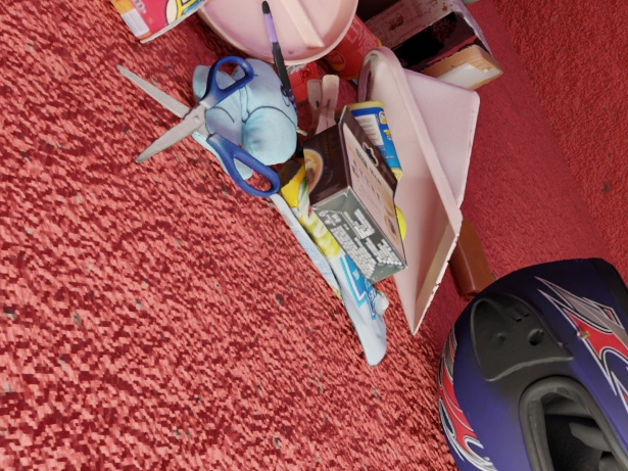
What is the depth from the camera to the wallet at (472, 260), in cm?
131.4
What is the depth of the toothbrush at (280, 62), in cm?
92.2
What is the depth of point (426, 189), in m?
0.945
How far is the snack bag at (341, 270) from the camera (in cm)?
88.8
